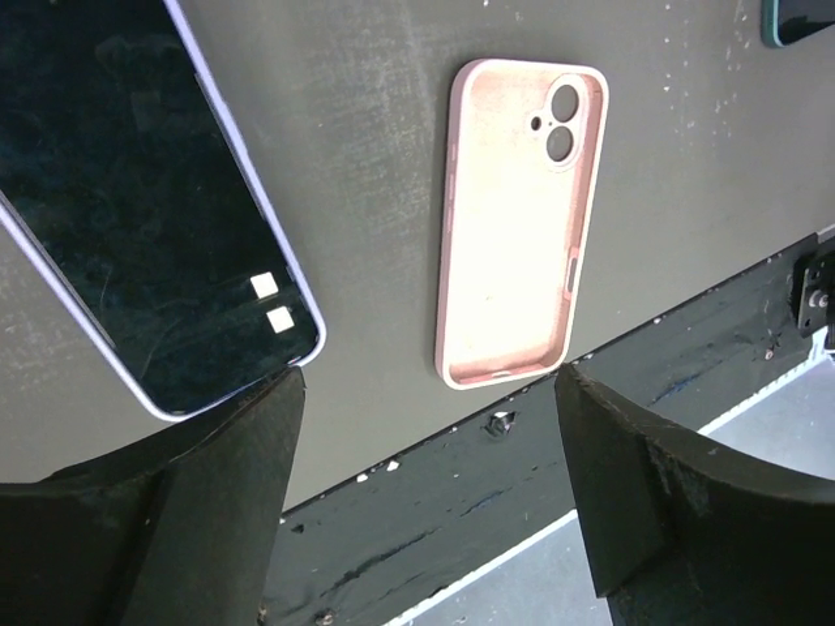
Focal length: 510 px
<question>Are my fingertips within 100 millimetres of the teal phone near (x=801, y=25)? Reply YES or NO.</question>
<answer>NO</answer>
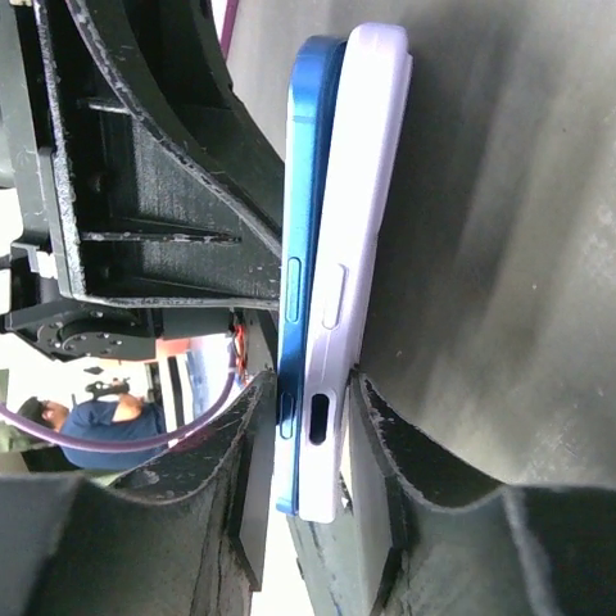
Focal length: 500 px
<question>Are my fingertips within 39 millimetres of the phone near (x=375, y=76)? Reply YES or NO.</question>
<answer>NO</answer>
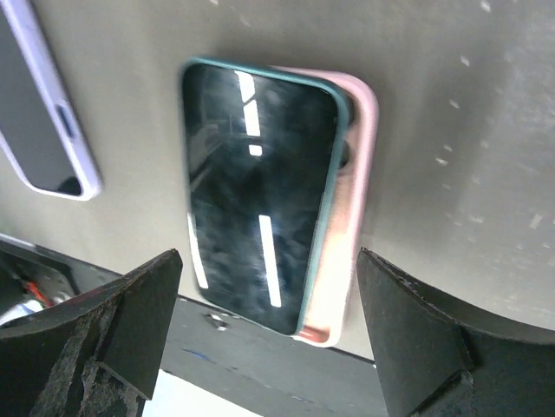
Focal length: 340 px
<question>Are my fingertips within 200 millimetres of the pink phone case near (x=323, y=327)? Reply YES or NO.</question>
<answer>YES</answer>
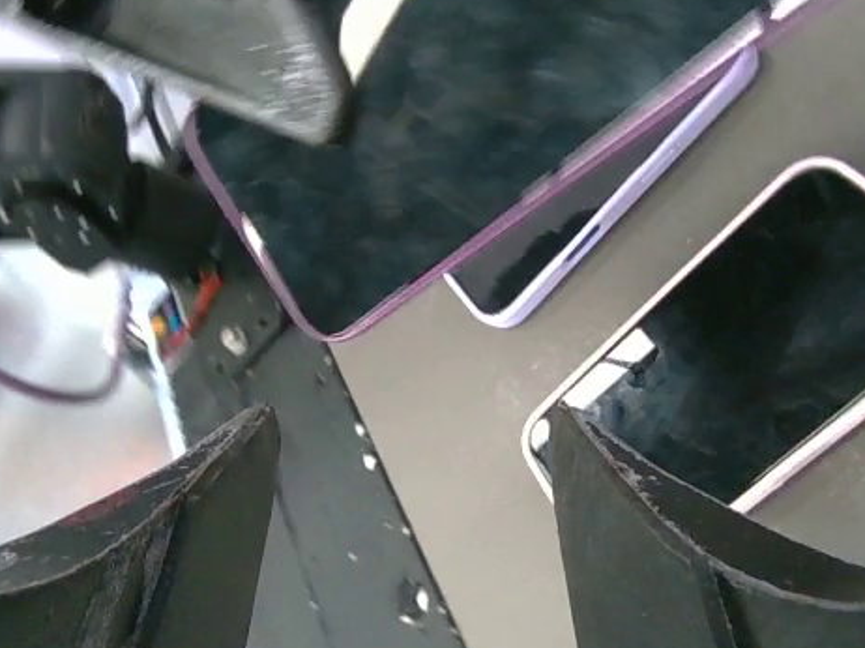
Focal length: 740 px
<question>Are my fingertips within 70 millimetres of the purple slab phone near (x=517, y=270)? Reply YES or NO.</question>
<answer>NO</answer>
